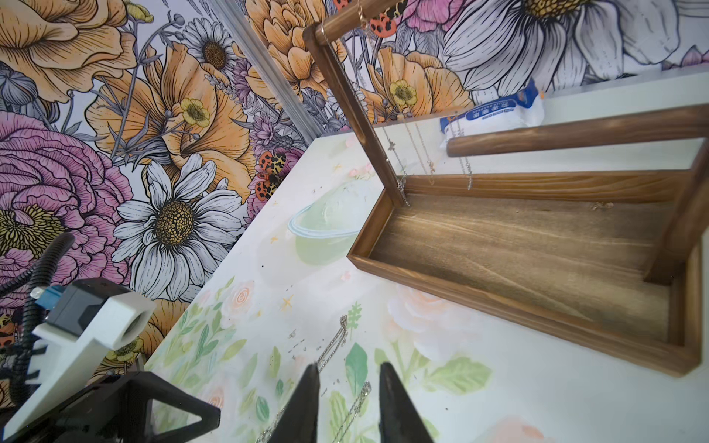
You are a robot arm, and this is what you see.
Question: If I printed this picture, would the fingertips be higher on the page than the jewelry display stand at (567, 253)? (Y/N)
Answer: N

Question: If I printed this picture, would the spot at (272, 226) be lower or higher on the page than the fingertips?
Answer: higher

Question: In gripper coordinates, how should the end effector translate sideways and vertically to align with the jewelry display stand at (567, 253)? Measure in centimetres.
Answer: right: 21.6 centimetres, then down: 4.0 centimetres

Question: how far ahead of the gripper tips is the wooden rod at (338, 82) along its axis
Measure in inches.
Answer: 10.2 inches

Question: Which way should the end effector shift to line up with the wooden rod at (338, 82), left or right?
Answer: left

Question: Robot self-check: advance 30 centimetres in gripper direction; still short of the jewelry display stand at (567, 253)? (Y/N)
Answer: N

